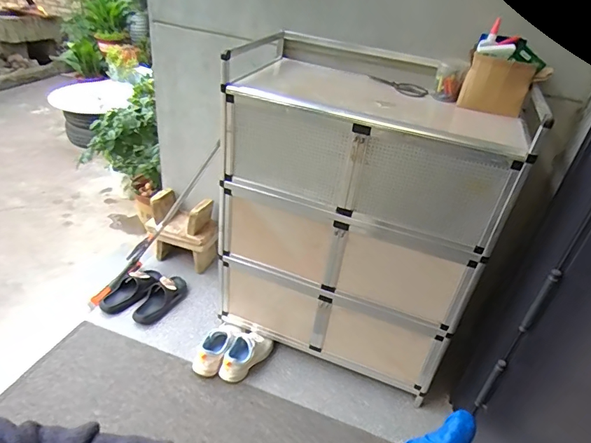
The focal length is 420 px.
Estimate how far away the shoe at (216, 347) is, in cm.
159.9
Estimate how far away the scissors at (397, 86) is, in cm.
138.9
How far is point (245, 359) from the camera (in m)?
1.534
